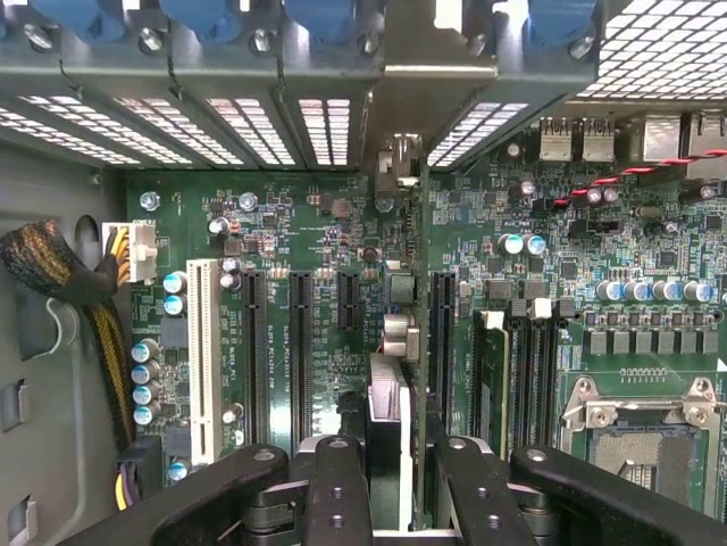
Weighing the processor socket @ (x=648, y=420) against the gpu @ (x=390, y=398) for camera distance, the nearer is the gpu.
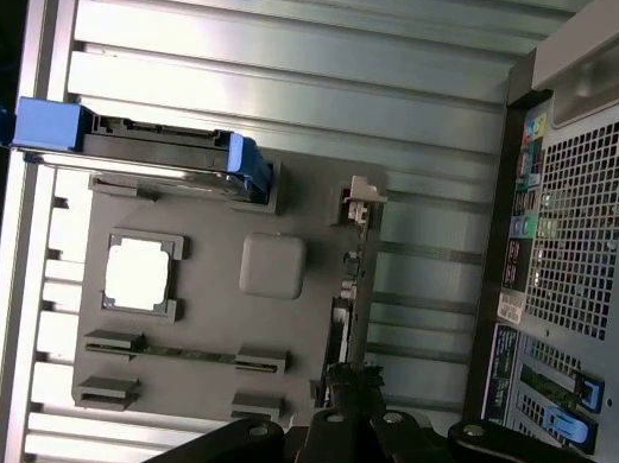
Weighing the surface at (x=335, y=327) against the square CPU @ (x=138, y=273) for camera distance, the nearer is the surface at (x=335, y=327).
